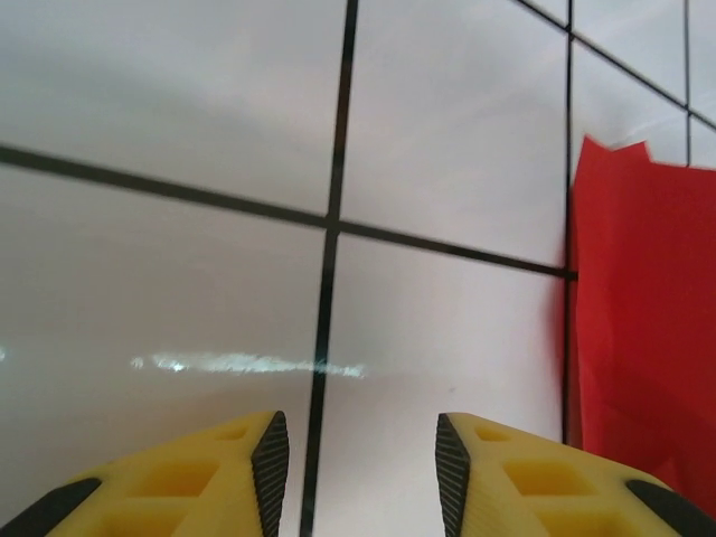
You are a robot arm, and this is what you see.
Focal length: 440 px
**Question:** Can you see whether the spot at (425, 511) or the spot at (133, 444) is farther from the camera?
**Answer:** the spot at (425, 511)

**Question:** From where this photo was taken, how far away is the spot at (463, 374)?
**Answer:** 13.6 centimeters

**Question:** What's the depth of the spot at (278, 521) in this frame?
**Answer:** 9.2 centimeters

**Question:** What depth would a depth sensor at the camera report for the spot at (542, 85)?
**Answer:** 16.7 centimeters

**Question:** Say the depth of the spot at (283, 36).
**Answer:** 11.4 centimeters

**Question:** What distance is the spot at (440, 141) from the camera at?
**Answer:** 13.9 centimeters

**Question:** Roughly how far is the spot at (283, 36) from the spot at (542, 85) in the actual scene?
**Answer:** 10.5 centimeters

